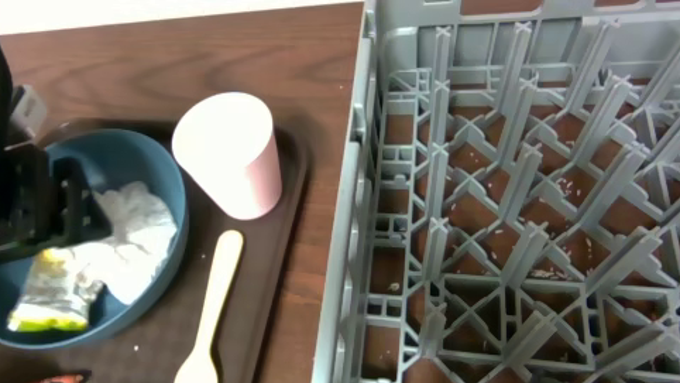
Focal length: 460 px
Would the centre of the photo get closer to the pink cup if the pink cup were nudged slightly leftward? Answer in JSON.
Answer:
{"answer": "no"}
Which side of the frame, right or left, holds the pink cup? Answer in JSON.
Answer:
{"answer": "left"}
